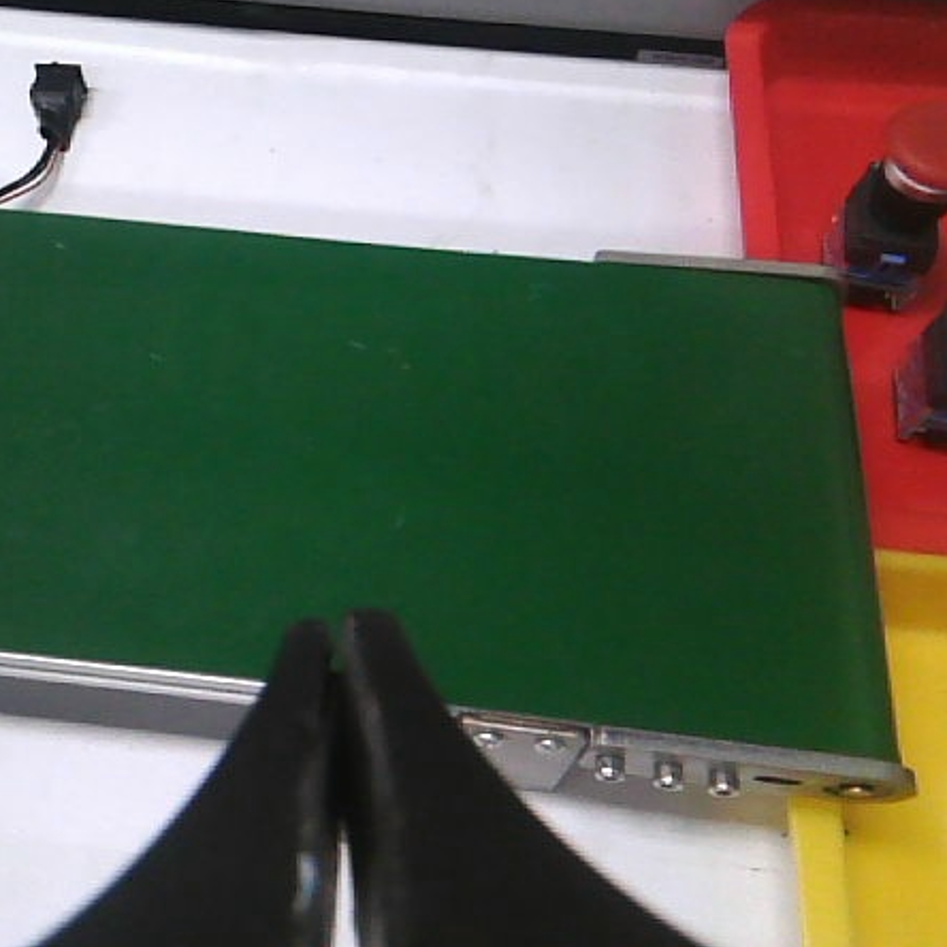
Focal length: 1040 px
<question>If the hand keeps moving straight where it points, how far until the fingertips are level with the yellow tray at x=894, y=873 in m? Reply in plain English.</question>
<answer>Projected onto the approach axis, the distance from the fingertips to the yellow tray at x=894, y=873 comes to 0.139m.</answer>
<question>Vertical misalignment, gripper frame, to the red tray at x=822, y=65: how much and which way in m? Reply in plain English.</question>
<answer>Relative to where the jaws point in the wrist view, the red tray at x=822, y=65 is 0.053m up.</answer>
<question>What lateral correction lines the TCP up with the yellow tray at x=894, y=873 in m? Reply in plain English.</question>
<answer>The off-center distance of the yellow tray at x=894, y=873 from the gripper centerline is 0.161m right.</answer>
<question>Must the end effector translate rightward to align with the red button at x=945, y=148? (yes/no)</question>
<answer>yes</answer>
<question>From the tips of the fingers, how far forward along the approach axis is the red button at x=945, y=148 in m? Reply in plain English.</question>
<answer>For the fingertips to be even with the red button at x=945, y=148, the arm must advance 0.249m.</answer>
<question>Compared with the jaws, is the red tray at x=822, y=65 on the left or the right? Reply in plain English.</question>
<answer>Compared with the jaws, the red tray at x=822, y=65 is off to the right.</answer>
